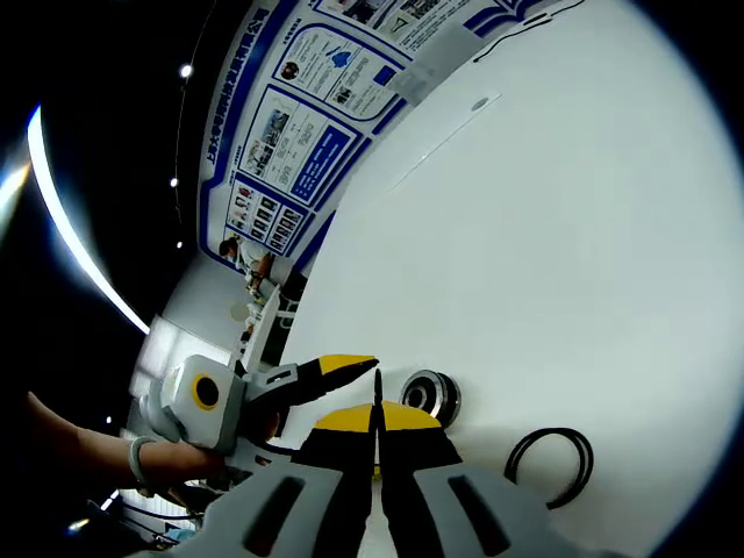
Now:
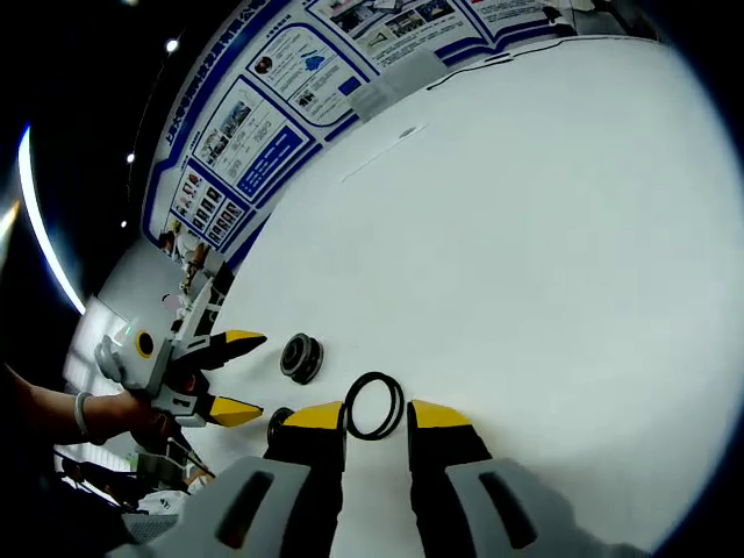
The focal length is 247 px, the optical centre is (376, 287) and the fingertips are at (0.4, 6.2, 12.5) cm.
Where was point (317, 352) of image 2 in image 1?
[455, 394]
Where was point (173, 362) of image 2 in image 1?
[249, 403]
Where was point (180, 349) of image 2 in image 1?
[257, 386]
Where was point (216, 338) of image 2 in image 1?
[306, 368]
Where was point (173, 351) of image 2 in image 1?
[247, 389]
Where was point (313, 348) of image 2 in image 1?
[449, 389]
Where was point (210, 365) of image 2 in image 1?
[302, 400]
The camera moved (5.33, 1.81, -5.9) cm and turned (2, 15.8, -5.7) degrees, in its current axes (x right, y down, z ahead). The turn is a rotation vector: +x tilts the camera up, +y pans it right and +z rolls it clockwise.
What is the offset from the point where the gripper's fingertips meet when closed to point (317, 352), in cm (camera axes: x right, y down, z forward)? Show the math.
Same point in image 1: (455, 394)
Lens distortion: too large to triangulate
Depth by eye ~ 20.0 cm
Right of the camera ~ -5.0 cm
Down from the camera ~ 5.5 cm
From the fingertips = (right, down, depth) - fingertips = (-5.0, 5.5, 20.0) - (0.4, 6.2, 12.5) = (-5.4, -0.7, 7.5) cm
Between the fingers? no
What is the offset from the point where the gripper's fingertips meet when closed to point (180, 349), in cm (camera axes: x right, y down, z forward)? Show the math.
Same point in image 1: (257, 386)
Lens distortion: large, but it mostly cancels out here
Without the rotation = (257, 386) rotated by (-2, -15.8, 5.7) degrees = (141, 399)
Disparity in y = 399 - 349 = 50 px
Pixels from centre = 399 - 287 = 112 px
Depth = (focal length * move down - pixels from centre * move ahead) / disparity = (247 * 1.81 - 112 * (-5.9)) / 50 = (447.07 - (-660.8)) / 50 = 1107.87 / 50 = 22.2 cm
Right of the camera ~ -23.7 cm
Down from the camera ~ 7.5 cm
From the fingertips = (right, down, depth) - fingertips = (-23.7, 7.5, 22.2) - (0.4, 6.2, 12.5) = (-24.1, 1.3, 9.7) cm
Between the fingers? no
